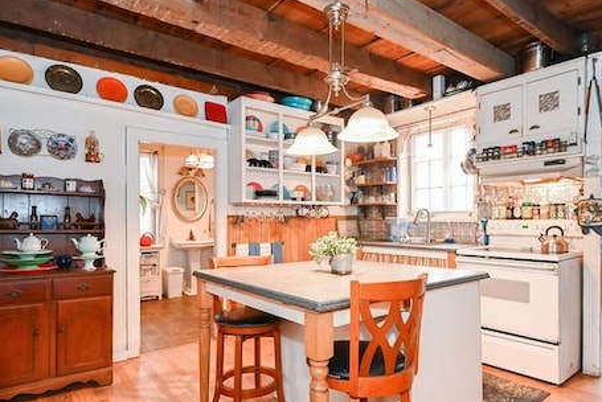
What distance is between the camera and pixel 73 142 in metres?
3.26

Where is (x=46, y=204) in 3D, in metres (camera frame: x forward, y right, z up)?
(3.14, -1.99, -0.03)

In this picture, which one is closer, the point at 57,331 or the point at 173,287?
the point at 57,331

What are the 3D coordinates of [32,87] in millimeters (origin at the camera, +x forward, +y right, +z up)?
(3087, -2027, 846)

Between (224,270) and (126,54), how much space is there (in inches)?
99.2

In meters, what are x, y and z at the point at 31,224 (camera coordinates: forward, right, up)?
(3.00, -2.02, -0.18)

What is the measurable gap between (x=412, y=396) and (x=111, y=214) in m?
2.83

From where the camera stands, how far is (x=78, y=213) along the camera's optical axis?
324 cm

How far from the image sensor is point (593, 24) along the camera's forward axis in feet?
10.8

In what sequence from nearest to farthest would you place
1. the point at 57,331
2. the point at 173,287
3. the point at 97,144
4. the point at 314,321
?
1. the point at 314,321
2. the point at 57,331
3. the point at 97,144
4. the point at 173,287

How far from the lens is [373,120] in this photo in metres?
2.25

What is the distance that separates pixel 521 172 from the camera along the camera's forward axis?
340cm

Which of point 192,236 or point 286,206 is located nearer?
point 286,206

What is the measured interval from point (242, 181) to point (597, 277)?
123 inches

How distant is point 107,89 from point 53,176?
877 millimetres

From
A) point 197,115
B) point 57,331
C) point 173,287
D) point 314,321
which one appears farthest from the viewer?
point 173,287

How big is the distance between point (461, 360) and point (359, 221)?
336 cm

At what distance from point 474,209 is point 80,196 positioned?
3666 millimetres

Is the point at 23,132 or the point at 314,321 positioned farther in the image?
the point at 23,132

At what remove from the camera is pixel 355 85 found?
14.9 ft

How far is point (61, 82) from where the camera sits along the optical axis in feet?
10.7

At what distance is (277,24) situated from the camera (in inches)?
121

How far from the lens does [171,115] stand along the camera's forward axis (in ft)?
12.3
